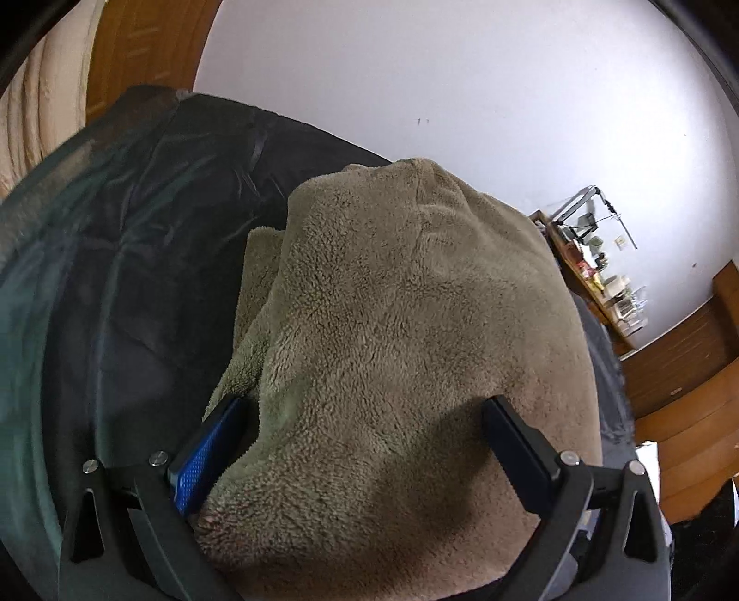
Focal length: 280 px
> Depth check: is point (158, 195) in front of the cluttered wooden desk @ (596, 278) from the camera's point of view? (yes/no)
Yes
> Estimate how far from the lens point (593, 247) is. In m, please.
1.428 m.
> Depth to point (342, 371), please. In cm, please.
Point (342, 371) sits about 10.1 cm away.
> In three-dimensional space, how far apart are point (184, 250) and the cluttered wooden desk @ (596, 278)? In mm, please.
It's about 2006 mm.
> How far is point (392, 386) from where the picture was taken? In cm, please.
About 10.5 cm.
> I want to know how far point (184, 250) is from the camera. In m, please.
It's roughly 0.164 m from the lens.
